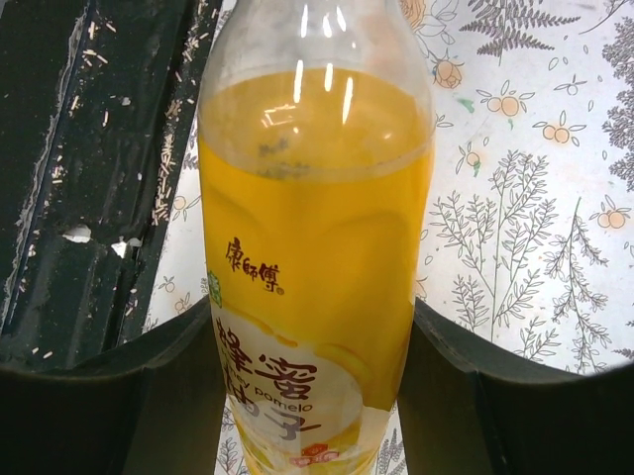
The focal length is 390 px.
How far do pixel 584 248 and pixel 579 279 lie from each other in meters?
0.019

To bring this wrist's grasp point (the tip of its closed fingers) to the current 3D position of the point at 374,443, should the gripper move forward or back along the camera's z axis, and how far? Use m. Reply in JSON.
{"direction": "back", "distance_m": 0.019}

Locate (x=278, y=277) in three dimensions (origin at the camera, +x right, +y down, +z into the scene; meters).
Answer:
(-0.007, 0.007, 0.072)

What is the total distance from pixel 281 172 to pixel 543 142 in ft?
0.768

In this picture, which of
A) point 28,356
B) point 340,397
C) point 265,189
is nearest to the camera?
point 265,189

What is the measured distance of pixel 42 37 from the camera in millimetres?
256

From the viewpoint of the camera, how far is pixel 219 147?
70mm

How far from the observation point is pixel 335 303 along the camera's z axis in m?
0.076

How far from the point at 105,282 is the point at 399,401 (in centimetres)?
19.9

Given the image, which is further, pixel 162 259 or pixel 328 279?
pixel 162 259

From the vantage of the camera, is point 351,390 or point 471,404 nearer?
point 471,404

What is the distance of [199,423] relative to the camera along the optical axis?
0.096 metres

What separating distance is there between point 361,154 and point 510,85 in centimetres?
22.8

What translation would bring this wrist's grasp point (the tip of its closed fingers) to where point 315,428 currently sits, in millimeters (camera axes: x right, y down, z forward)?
(1, 30, -47)

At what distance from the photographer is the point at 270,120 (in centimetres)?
6.8

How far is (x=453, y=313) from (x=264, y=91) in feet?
0.644

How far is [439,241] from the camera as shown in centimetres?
23.5

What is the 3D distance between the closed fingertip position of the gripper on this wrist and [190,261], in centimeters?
11.5

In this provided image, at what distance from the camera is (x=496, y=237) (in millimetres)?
234

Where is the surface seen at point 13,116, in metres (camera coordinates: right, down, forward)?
(-0.197, -0.082, 0.250)

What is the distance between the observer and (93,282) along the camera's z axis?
240 mm

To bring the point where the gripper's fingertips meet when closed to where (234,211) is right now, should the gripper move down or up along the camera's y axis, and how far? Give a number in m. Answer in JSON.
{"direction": "up", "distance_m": 0.025}

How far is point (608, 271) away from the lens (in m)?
0.230

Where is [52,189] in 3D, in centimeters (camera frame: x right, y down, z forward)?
(-16.9, -3.4, 24.7)

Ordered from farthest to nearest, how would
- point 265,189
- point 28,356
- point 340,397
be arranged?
point 28,356
point 340,397
point 265,189

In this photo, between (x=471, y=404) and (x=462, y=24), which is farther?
(x=462, y=24)
